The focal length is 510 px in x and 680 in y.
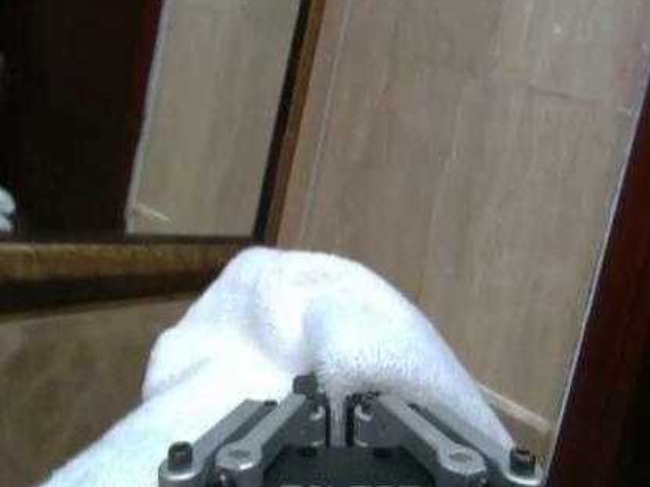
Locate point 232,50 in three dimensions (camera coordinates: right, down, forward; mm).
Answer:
(-148, -228, 789)

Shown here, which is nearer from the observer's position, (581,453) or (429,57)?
(581,453)

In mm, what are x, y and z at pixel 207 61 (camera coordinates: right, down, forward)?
(-192, -221, 808)

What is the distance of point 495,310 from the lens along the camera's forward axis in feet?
2.05

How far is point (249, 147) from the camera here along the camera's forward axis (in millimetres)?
764

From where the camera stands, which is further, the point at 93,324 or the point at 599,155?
the point at 599,155

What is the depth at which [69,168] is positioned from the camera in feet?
3.50

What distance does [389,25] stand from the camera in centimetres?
69.5

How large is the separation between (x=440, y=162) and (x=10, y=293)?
1.618 feet

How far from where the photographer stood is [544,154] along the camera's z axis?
0.61m

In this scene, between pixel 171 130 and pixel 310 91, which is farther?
pixel 171 130

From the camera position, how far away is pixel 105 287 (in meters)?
0.43

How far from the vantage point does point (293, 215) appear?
0.72m

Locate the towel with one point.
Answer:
(301, 317)

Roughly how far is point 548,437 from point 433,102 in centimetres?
33.2

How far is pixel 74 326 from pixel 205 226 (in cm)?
37.5

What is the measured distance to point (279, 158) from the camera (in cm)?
61.3

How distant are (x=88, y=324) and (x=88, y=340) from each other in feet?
0.04
